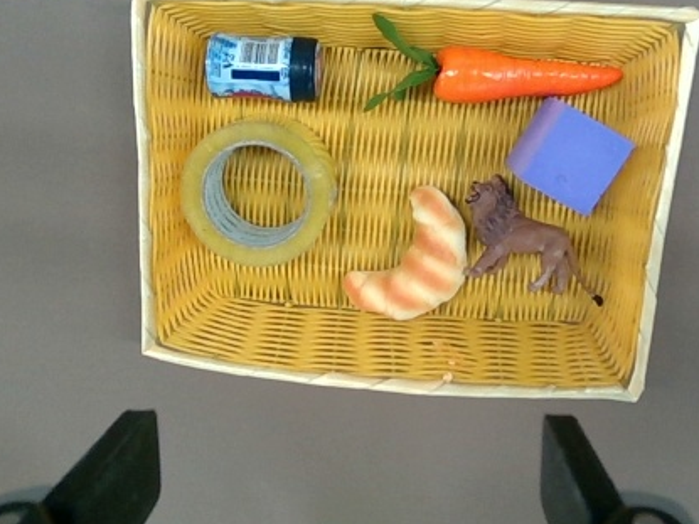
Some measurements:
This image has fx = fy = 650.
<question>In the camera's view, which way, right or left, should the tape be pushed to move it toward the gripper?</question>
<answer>right</answer>
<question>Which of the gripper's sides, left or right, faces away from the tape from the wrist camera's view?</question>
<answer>right</answer>
